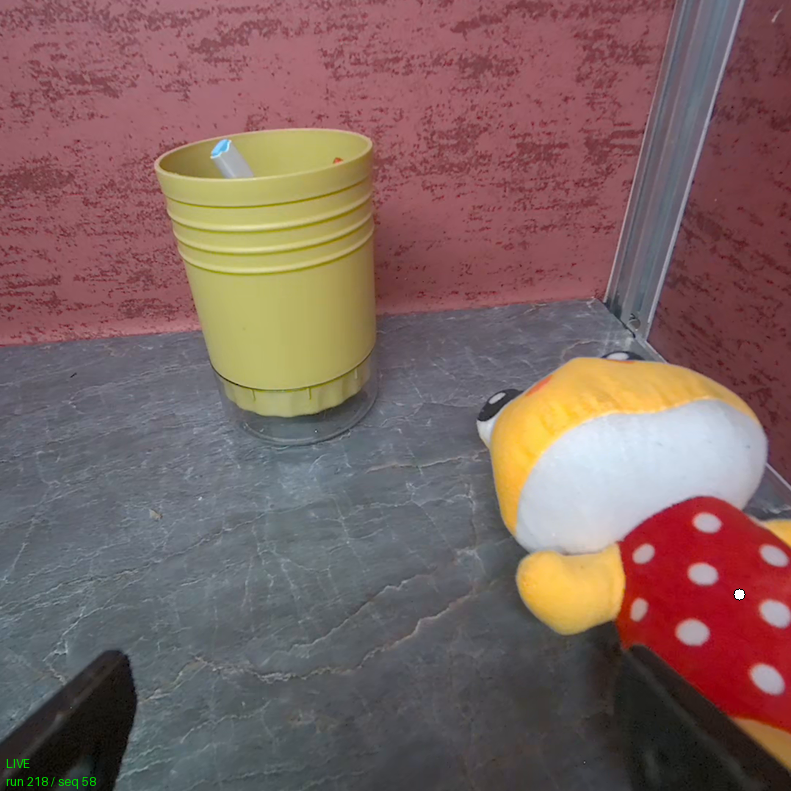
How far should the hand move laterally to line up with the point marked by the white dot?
right: 0.118 m
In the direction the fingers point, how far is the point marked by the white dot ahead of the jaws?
0.053 m
